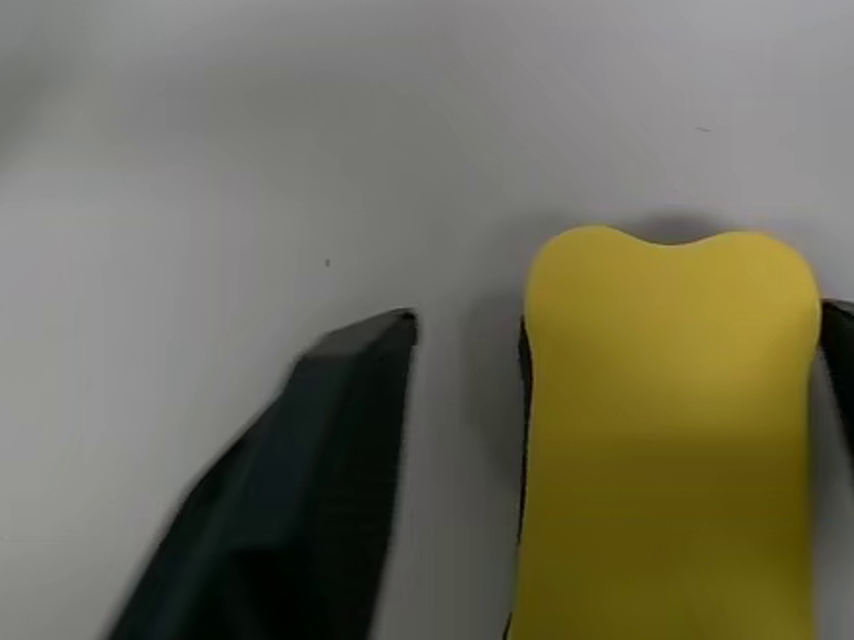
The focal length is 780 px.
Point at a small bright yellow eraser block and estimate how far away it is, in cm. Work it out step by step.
Location: (664, 552)
Edges: (526, 480), (807, 482)
Span in the image = sqrt((807 - 526)**2 + (482 - 480)**2) = 281 px
True span ~ 3.2 cm
Depth = focal length * true span / span in the image = 780 * 3.2 / 281 = 8.9 cm
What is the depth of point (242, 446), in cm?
7.0
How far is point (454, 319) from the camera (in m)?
0.113
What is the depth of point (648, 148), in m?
0.114
